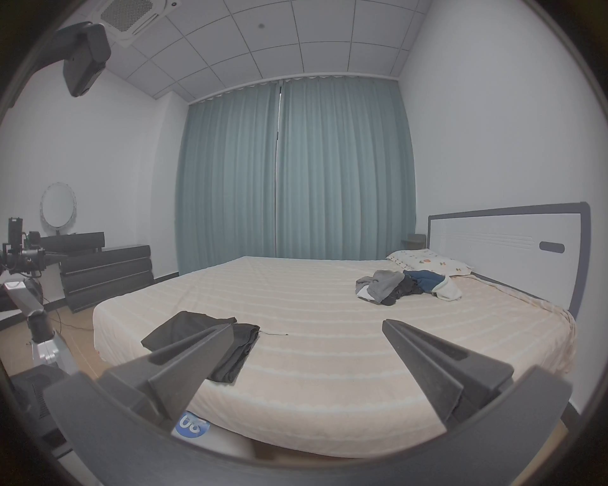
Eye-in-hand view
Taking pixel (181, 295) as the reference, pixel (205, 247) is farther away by 1.45 m.
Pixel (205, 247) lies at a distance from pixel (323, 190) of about 1.75 m.
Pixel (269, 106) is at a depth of 1.80 m.
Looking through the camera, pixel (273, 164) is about 1.88 m away.
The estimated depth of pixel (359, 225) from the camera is 1.82 m.
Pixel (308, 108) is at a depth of 1.75 m.
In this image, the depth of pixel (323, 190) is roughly 1.83 m.
